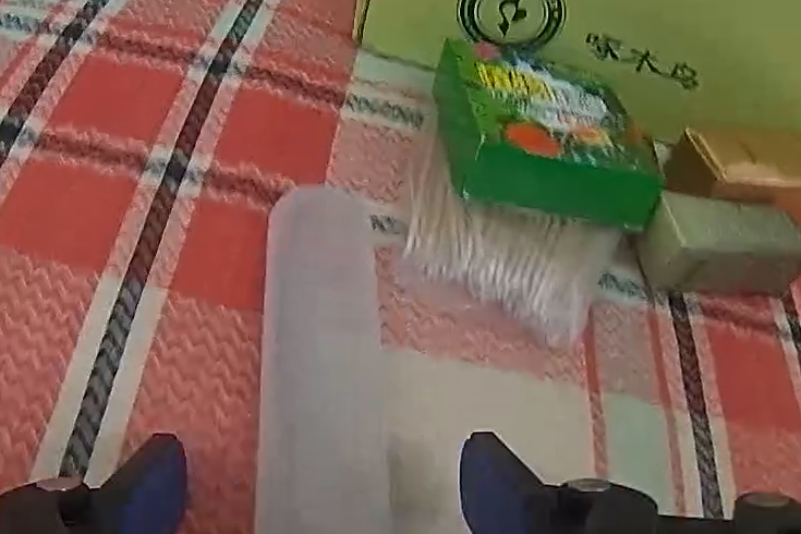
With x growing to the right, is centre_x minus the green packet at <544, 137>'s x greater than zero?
No

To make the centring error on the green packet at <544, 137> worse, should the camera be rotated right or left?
Left

